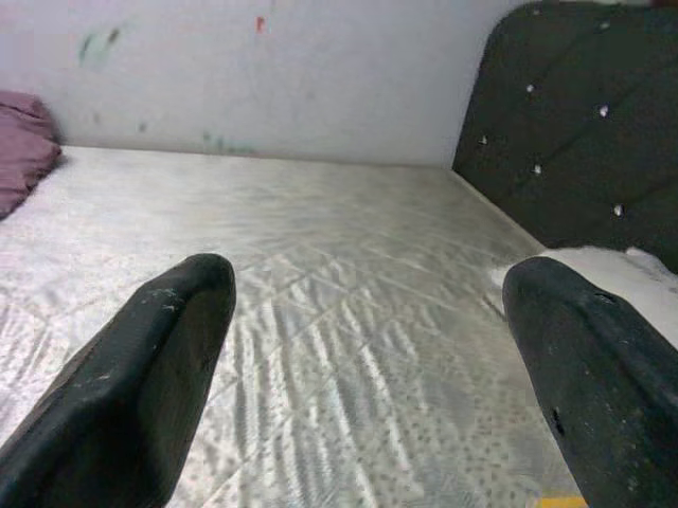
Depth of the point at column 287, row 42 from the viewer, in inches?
It's 46.9 inches away.
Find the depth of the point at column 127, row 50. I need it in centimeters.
Its depth is about 111.8 centimeters.
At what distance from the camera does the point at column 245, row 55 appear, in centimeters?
The point at column 245, row 55 sits about 118.6 centimeters away.
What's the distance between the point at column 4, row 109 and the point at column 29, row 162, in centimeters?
I get 20.2 centimeters.
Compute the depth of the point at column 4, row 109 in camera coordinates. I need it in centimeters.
The point at column 4, row 109 sits about 104.9 centimeters away.
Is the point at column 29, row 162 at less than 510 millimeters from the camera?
No
